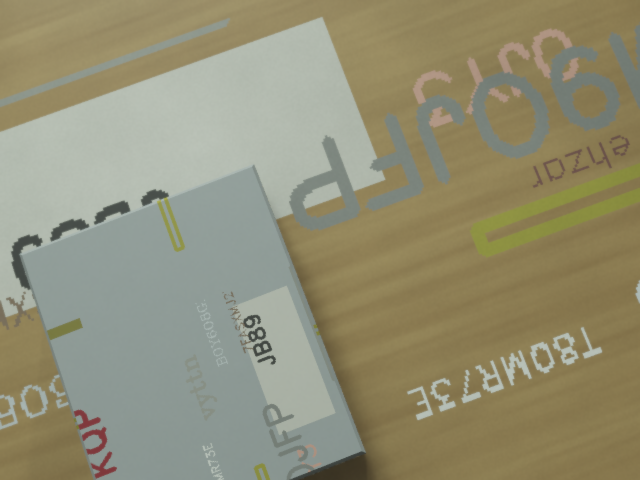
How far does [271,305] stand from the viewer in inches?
11.00

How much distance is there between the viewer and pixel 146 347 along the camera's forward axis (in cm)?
27.9

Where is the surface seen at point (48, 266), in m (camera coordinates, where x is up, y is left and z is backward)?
(-0.007, 0.073, -0.284)

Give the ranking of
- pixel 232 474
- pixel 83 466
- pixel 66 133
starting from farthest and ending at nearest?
pixel 66 133, pixel 83 466, pixel 232 474

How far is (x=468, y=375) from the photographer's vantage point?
0.30 metres

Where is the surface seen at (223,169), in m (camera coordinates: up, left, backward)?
(0.021, 0.029, -0.317)

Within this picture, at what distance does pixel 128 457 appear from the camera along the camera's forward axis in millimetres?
273

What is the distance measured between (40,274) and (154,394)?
1.77 inches

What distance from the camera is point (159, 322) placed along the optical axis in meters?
0.28

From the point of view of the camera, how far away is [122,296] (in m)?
0.28

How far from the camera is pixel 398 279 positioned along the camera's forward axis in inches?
12.13

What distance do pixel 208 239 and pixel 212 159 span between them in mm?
42

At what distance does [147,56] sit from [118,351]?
9.7 centimetres

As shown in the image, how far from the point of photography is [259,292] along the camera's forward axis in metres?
0.28

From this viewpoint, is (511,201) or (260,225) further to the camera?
(511,201)

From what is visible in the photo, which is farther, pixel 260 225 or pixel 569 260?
pixel 569 260

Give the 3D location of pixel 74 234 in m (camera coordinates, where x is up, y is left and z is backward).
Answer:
(0.001, 0.066, -0.286)

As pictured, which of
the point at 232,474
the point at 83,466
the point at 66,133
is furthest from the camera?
the point at 66,133

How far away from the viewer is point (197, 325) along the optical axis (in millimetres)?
279

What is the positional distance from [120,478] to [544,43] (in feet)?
0.58

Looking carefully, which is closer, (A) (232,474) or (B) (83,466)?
(A) (232,474)

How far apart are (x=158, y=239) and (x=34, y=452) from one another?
7.4 centimetres
